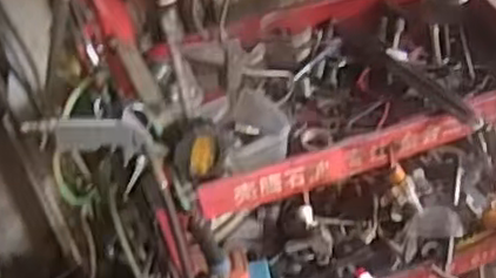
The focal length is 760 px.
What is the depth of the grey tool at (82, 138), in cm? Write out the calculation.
Edge pixels: (21, 132), (148, 127)
Physical span across the view ≈ 14.3 cm
Apparent span = sqrt((148 - 21)^2 + (132 - 127)^2) = 127 px
Depth = focal length * physical span / apparent span = 760 * 14.3 / 127 = 85.6 cm
